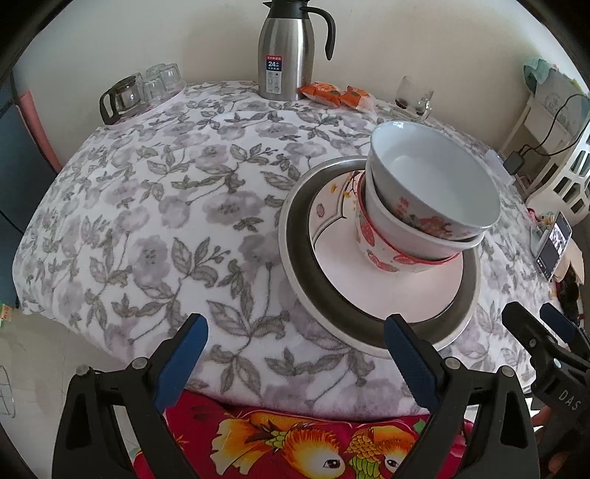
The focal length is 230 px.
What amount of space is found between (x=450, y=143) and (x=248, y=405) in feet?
1.025

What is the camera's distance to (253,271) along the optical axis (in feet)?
0.818

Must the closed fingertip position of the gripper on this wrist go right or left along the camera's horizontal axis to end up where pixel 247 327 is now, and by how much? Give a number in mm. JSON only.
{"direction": "left", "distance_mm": 48}

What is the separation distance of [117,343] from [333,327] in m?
0.247

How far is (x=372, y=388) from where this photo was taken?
0.638 feet

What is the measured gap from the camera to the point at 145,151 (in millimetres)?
342

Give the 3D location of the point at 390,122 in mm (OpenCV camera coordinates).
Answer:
(80, -108, 152)

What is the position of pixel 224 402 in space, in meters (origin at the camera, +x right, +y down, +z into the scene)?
(-0.068, 0.147, 0.181)

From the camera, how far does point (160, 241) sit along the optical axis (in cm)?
25.9

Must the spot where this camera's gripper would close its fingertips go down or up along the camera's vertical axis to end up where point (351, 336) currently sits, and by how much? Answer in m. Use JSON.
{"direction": "down", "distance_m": 0.030}

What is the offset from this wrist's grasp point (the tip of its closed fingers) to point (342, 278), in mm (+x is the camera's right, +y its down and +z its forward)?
(43, -13, 65)

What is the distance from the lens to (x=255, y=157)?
13.21 inches

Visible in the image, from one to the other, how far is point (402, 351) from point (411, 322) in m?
0.102

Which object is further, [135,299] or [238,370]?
[135,299]

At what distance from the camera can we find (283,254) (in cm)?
19.4

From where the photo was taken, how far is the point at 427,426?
4.2 cm

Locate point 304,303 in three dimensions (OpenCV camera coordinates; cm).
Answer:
(0.8, 3.9, 17.6)

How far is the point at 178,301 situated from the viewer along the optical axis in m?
0.227

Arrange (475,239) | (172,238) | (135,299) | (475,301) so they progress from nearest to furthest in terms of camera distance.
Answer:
(475,239)
(475,301)
(135,299)
(172,238)

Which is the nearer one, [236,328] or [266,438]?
[266,438]

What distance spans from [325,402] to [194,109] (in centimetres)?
59.7

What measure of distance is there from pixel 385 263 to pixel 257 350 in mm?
147

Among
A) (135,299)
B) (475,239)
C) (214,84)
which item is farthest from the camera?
(214,84)

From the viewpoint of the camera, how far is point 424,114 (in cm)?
37.4

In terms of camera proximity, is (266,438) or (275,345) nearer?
(266,438)

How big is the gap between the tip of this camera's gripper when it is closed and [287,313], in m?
0.104

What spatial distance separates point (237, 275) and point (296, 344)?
3.86 inches
